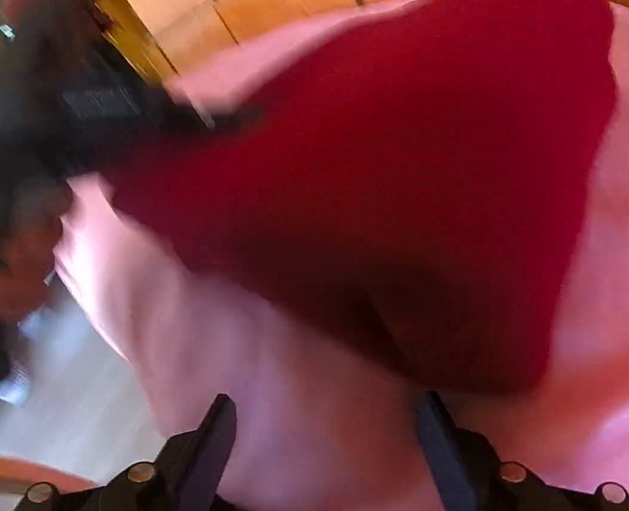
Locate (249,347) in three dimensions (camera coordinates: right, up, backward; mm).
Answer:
(-31, -43, -170)

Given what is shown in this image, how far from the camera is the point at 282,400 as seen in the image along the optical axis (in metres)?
0.144

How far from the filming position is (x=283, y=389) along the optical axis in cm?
14.7

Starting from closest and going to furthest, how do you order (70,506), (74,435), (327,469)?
(70,506), (327,469), (74,435)

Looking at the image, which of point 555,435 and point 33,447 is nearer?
point 555,435

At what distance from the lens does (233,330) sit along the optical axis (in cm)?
18.1

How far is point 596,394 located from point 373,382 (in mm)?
88

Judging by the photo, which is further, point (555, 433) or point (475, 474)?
point (555, 433)

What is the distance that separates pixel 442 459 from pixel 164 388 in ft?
0.512

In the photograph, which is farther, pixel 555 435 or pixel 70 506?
pixel 555 435

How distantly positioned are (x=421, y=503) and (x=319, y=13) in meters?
0.740

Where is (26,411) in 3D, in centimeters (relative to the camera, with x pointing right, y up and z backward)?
(-123.9, -61.1, -111.0)

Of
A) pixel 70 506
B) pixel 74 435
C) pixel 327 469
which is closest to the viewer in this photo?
pixel 70 506

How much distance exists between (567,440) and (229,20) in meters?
0.895

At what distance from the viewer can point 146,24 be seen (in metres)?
0.821

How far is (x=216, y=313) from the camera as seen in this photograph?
0.194 m

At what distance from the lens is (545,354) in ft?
0.377

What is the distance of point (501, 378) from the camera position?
11.6 cm

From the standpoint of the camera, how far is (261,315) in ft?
0.584

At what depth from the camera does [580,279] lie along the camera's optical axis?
0.418ft

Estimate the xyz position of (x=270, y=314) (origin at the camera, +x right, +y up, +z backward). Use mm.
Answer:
(-21, -28, -176)

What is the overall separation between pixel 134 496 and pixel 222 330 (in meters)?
0.126

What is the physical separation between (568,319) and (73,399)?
1.430 metres
